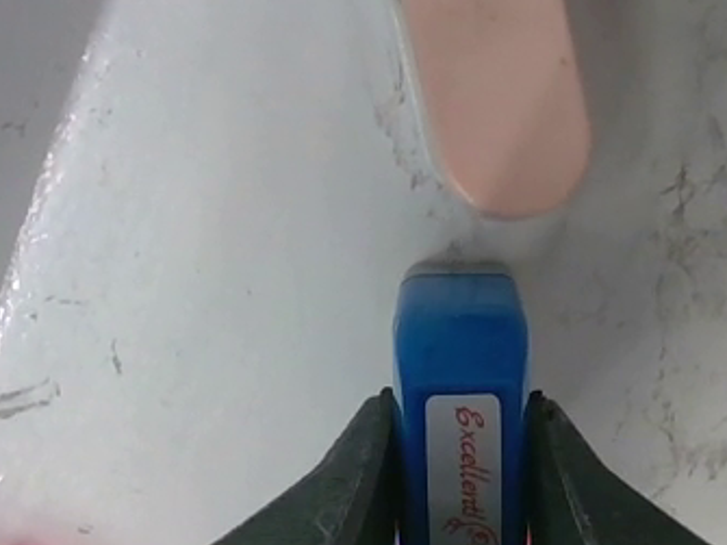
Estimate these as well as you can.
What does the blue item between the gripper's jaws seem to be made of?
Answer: Shiny plastic
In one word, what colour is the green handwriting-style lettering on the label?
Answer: Red
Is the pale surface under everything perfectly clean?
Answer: No, it has dark scuffs and marks on it.
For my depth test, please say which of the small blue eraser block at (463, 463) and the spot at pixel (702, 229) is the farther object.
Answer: The spot at pixel (702, 229)
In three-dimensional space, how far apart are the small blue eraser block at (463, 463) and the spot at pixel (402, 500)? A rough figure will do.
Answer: 1 centimeter
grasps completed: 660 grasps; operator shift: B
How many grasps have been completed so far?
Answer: 660 grasps
